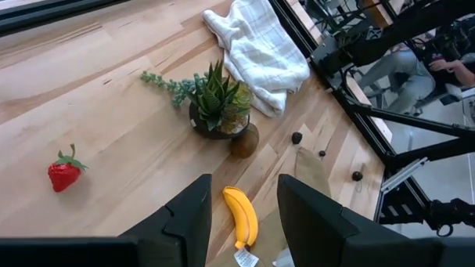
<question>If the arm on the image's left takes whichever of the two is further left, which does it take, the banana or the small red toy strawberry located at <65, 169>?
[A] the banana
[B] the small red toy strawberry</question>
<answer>[B]</answer>
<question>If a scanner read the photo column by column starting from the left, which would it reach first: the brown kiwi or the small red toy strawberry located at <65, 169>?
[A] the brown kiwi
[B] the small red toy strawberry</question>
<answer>[B]</answer>
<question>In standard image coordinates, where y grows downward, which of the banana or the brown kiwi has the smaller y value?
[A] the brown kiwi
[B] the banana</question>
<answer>[A]</answer>
